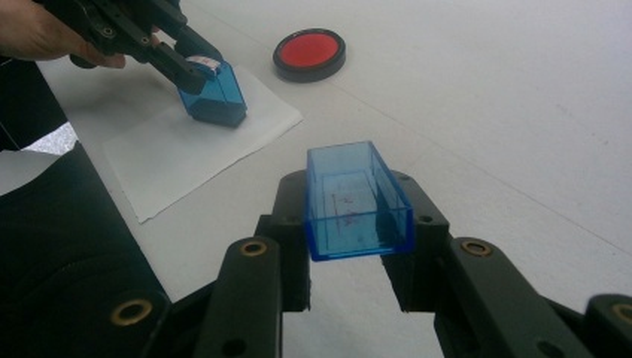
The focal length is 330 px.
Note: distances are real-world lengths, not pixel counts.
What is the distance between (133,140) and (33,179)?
0.364 ft

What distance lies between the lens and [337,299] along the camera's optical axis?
180 millimetres

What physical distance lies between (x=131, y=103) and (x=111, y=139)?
47mm

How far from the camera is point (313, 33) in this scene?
32.1cm

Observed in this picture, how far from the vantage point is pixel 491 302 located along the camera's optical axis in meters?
0.055

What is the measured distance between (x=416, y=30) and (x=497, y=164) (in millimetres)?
172

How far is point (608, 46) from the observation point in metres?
0.264

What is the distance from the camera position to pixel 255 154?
25.3 centimetres

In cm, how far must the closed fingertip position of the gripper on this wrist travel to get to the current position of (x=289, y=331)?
10.0

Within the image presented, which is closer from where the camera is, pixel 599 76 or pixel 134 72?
pixel 599 76

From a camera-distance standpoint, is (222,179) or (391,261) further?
(222,179)

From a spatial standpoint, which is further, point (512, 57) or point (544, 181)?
point (512, 57)

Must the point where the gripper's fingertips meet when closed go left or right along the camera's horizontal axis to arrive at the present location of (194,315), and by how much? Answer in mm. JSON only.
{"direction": "left", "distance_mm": 33}

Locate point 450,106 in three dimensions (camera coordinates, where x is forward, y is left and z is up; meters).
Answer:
(0.252, -0.106, 0.056)

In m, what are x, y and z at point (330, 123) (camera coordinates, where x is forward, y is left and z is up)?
(0.261, -0.012, 0.044)

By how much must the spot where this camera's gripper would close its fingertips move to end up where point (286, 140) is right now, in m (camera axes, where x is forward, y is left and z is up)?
(0.144, 0.031, 0.036)

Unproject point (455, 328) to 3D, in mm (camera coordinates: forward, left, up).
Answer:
(69, -30, -32)

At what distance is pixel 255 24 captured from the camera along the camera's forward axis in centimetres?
37.3

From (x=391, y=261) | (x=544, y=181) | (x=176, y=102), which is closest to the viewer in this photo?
(x=391, y=261)

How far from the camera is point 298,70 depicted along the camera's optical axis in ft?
0.949

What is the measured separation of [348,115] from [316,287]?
14.0 cm

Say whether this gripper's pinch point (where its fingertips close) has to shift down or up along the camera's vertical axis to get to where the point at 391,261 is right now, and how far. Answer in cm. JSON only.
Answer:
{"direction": "down", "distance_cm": 1.7}

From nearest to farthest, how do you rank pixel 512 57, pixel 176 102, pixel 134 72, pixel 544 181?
1. pixel 544 181
2. pixel 512 57
3. pixel 176 102
4. pixel 134 72

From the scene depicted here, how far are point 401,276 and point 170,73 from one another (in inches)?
8.83

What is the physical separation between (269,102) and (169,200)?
0.387 feet

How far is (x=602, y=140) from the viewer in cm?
21.3

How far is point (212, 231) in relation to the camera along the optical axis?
0.217m
